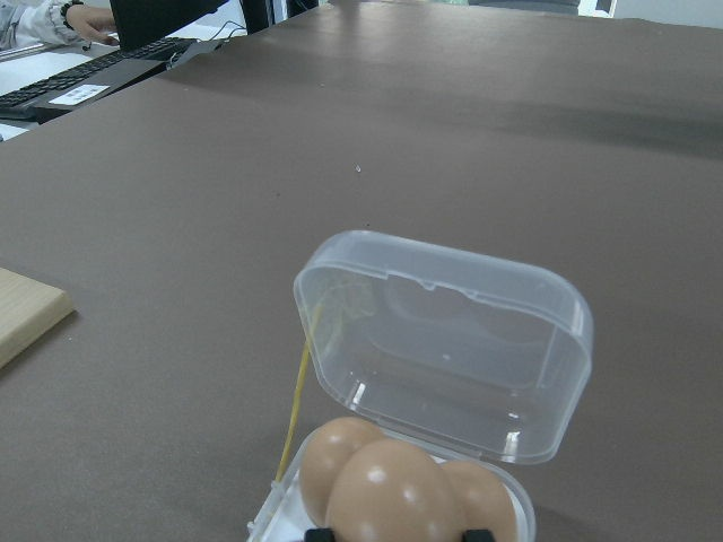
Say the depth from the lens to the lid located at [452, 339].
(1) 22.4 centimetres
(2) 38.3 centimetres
1
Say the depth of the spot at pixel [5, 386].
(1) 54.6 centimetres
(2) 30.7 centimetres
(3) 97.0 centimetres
2
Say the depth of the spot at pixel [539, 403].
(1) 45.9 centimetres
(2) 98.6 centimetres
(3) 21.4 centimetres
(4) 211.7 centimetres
3
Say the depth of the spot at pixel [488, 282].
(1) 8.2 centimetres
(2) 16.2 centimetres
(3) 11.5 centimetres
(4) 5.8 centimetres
2
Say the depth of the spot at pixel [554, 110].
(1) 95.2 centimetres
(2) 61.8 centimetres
2
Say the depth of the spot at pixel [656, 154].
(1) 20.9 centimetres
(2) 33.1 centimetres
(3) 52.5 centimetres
3
